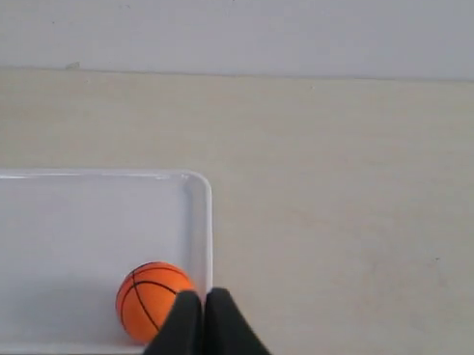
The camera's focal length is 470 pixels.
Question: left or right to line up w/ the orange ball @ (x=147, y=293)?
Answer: left

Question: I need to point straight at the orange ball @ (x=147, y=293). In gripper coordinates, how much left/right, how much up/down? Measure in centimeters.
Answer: 3.8 cm to the left and 11.0 cm down

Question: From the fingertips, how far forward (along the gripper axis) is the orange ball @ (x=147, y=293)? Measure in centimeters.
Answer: approx. 19.0 cm

